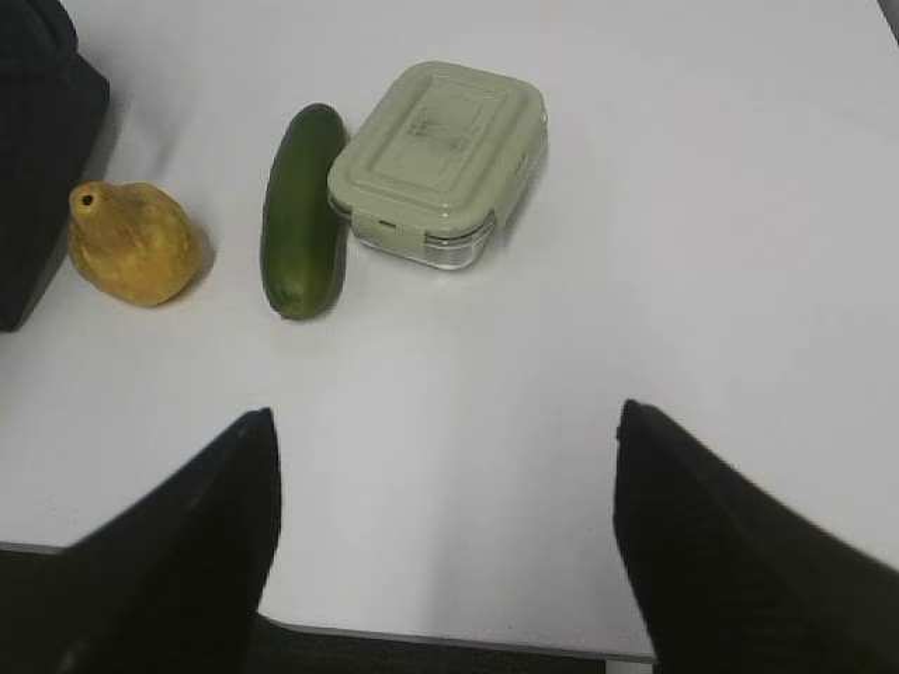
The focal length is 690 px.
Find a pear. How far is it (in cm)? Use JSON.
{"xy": [135, 246], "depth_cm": 38.6}
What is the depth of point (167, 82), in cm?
54.7
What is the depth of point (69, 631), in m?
0.062
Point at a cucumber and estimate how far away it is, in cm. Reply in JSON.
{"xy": [304, 235], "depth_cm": 40.8}
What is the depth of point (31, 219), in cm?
42.6
